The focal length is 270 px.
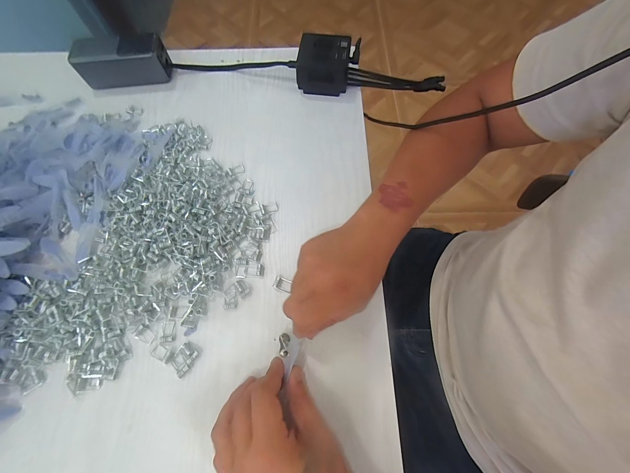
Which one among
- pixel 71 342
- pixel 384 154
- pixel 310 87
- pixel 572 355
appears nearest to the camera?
pixel 572 355

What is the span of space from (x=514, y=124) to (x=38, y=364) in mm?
575

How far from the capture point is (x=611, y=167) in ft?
0.687

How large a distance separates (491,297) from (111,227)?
0.458 meters

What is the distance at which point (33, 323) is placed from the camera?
29.5cm

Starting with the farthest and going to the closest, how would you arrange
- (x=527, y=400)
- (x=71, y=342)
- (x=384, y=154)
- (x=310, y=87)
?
(x=384, y=154) > (x=310, y=87) > (x=71, y=342) > (x=527, y=400)

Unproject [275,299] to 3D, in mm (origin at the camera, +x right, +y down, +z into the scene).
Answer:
(-46, 74, 313)

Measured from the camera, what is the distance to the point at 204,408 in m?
0.270

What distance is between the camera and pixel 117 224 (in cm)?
33.5

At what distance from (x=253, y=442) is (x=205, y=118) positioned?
16.41 inches

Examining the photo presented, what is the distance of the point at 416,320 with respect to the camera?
423 mm

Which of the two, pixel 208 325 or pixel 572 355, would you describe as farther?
pixel 208 325

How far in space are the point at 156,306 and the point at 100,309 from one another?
0.199ft

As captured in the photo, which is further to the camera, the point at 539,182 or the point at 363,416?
the point at 539,182

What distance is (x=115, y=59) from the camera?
396 millimetres

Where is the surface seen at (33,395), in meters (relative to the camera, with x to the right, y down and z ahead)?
(-0.289, 0.164, 0.276)

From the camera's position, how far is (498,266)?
302 mm

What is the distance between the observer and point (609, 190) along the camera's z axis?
0.205 meters

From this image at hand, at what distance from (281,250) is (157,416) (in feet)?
0.693

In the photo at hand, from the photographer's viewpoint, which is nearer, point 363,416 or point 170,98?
point 363,416

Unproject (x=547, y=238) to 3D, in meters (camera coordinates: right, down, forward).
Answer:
(0.245, 0.002, 0.283)

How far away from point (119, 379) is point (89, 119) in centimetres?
36.4

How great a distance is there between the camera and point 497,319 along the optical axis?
285 millimetres
